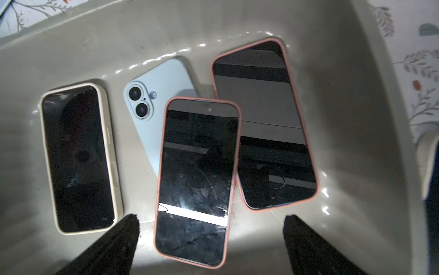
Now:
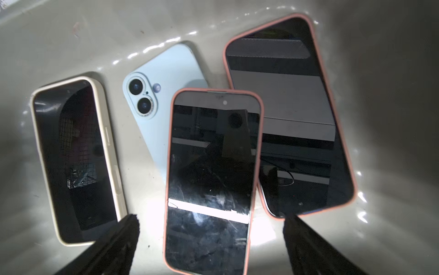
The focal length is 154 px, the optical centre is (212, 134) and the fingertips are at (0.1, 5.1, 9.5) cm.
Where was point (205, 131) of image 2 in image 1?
[201, 136]
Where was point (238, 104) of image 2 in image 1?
[221, 111]
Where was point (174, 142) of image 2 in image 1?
[174, 147]
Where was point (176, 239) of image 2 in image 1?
[165, 227]
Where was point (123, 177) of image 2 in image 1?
[120, 173]
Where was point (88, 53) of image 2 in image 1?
[95, 63]
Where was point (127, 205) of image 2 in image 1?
[123, 197]
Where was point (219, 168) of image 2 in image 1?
[204, 165]
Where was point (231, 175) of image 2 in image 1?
[214, 171]
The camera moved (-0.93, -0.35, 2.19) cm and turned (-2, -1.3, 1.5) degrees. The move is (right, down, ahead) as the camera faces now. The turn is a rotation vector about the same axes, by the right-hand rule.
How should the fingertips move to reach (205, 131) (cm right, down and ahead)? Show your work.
Match in image 1: (201, 136)
Lens distortion: small
With the camera's turn undone = (201, 136) rotated by (2, 1.3, -1.5) degrees = (204, 131)
Parallax in x = 204 - 205 = -1 px, too small to triangulate
Depth ≈ 12.3 cm
Right of the camera = (x - centre x) * depth / focal length = (205 - 212) * 12.3 / 154 = -0.6 cm
Down from the camera = (y - centre y) * depth / focal length = (131 - 134) * 12.3 / 154 = -0.2 cm
From the fingertips = (right, down, depth) - fingertips = (-0.6, -0.2, 12.3) - (0.1, 5.1, 9.5) = (-0.7, -5.3, 2.8) cm
Between the fingers? no
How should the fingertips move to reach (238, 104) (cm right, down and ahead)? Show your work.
Match in image 1: (221, 111)
Lens distortion: small
With the camera's turn undone = (221, 111) rotated by (2, 1.3, -1.5) degrees = (224, 105)
Parallax in x = 224 - 238 = -14 px
Pixels from centre = 224 - 212 = 12 px
Depth = (focal length * move right - pixels from centre * move ahead) / parallax = (154 * (-0.93) - 12 * 2.19) / (-14) = (-143.22 - 26.28) / (-14) = -169.5 / (-14) = 12.1 cm
Right of the camera ≈ 2.1 cm
Down from the camera ≈ -2.2 cm
From the fingertips = (right, down, depth) - fingertips = (2.1, -2.2, 12.1) - (0.1, 5.1, 9.5) = (2.0, -7.3, 2.6) cm
Between the fingers? no
